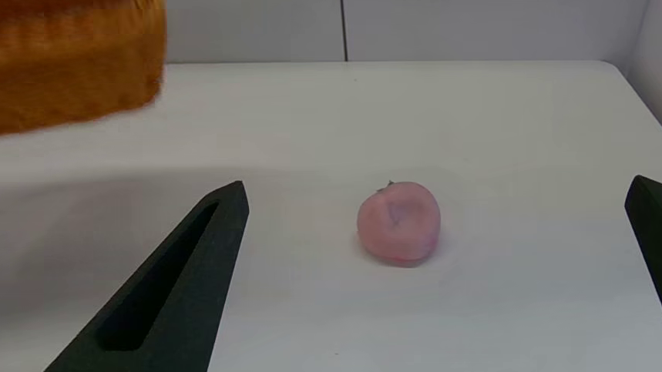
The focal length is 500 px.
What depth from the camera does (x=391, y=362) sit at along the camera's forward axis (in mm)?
298

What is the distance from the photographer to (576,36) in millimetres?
640

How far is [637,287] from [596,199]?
4.19 inches

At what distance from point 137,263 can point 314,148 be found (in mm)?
206

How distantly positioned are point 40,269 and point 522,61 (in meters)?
0.601

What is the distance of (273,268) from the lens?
1.250ft

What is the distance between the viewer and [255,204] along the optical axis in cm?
45.3

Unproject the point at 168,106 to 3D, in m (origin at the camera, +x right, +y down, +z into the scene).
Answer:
(-0.195, -0.096, 0.641)

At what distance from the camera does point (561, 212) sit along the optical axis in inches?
15.61

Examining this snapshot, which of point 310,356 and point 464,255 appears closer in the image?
point 310,356

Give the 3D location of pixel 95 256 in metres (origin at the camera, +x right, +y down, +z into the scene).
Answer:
(-0.185, 0.057, 0.415)

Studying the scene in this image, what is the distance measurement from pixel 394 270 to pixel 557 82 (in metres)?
0.392

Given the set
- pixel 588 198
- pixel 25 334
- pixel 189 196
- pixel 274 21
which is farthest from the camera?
pixel 274 21

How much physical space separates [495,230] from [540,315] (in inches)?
3.56

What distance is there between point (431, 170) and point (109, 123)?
384mm

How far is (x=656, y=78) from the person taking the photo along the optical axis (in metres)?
0.570

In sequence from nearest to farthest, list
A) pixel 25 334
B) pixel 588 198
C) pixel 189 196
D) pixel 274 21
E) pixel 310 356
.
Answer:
pixel 310 356
pixel 25 334
pixel 588 198
pixel 189 196
pixel 274 21

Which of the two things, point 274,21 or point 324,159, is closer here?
point 324,159

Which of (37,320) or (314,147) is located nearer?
(37,320)

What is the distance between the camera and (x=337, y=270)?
37.0cm

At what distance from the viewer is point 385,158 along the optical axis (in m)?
0.495

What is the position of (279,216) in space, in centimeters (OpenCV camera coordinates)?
(-4.2, 2.6, 43.4)

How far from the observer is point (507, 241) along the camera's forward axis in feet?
1.232
